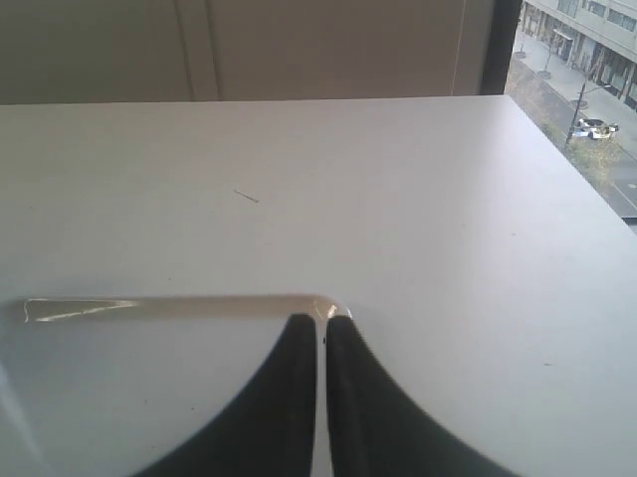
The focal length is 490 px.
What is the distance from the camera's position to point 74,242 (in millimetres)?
440

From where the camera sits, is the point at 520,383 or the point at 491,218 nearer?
the point at 520,383

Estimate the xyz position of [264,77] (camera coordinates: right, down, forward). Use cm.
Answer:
(-9.1, -23.5, 83.9)

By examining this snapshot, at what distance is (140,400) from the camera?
30.0 centimetres

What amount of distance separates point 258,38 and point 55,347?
606mm

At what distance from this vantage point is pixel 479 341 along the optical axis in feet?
1.099

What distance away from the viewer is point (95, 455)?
0.892ft

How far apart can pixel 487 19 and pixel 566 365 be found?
2.180 ft

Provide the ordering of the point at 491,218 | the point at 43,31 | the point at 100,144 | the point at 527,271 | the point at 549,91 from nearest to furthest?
the point at 527,271 → the point at 491,218 → the point at 100,144 → the point at 43,31 → the point at 549,91

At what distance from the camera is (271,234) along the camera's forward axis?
0.444 meters

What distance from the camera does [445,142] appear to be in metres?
0.598

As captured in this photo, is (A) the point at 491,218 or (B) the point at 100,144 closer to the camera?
(A) the point at 491,218

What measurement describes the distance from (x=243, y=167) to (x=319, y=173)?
89 millimetres

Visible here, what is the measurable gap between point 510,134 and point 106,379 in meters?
0.520

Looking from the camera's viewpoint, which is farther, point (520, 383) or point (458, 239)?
point (458, 239)

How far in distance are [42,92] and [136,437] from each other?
73.4 centimetres

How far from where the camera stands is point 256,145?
0.603 metres

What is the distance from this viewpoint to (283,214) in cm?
47.2

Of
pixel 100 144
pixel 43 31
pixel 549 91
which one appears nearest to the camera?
pixel 100 144

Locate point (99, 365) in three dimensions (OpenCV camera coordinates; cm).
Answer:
(-14.3, 9.9, 32.3)

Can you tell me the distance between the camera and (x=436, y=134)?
0.617 metres

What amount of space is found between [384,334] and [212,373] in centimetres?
11.8

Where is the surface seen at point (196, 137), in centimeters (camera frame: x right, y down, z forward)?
(-15.4, -9.8, 62.6)
